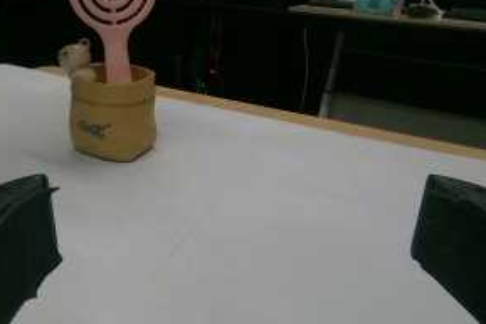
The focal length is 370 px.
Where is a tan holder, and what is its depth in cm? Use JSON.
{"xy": [113, 125], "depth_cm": 32.4}
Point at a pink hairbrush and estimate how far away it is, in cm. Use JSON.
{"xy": [110, 15], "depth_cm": 29.3}
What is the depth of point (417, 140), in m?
0.473
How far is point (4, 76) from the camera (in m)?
0.572
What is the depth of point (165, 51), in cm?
169.5
